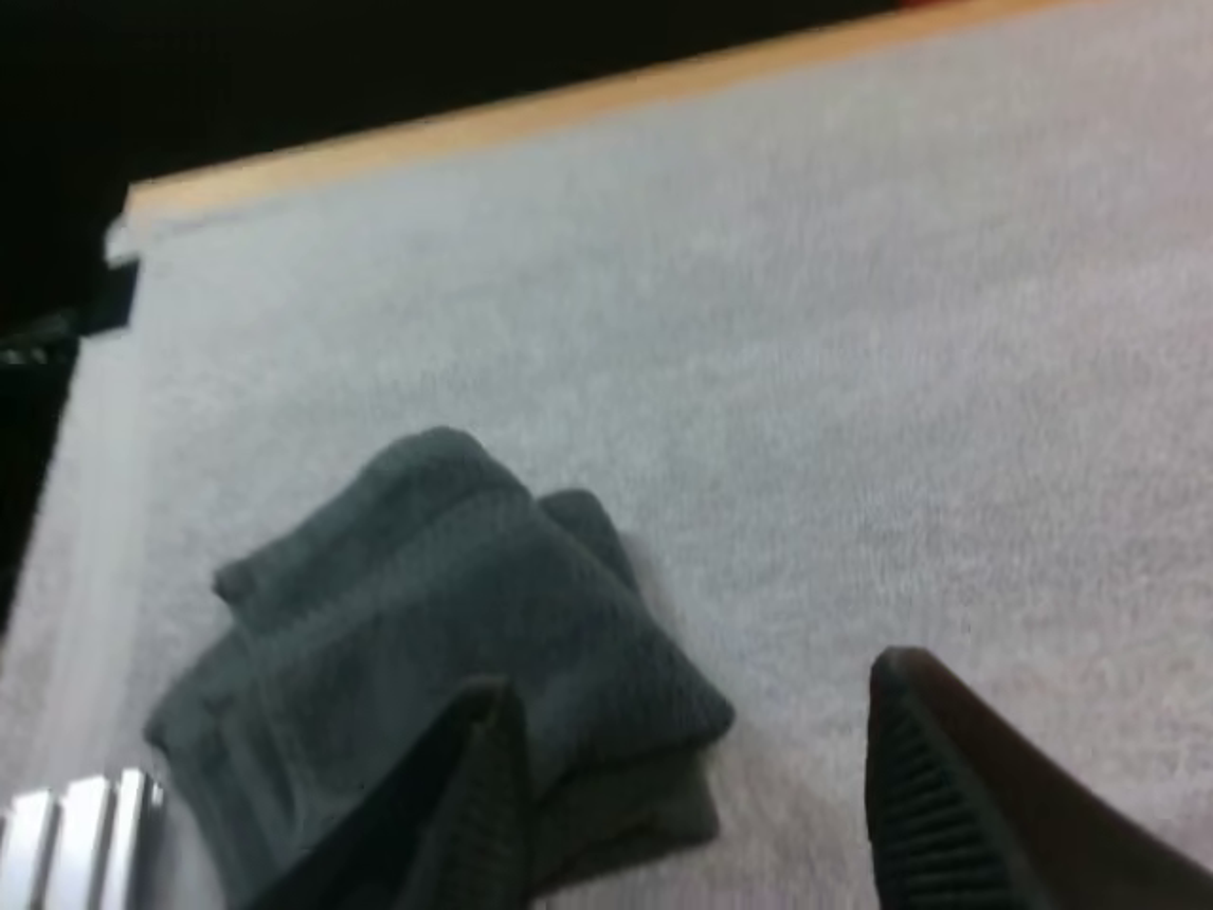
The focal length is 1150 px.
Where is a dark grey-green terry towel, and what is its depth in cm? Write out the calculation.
Position in the image: (431, 579)
Edges: (197, 816), (639, 598)
Size in the image = √((639 − 197)² + (816 − 598)²) = 493 px
True size ≈ 15.1 cm
Distance from the camera = focal length × true size / size in the image = 1150 × 15.1 / 493 = 35.2 cm
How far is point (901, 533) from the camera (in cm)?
41.6
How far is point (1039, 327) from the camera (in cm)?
48.4
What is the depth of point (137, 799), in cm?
37.4
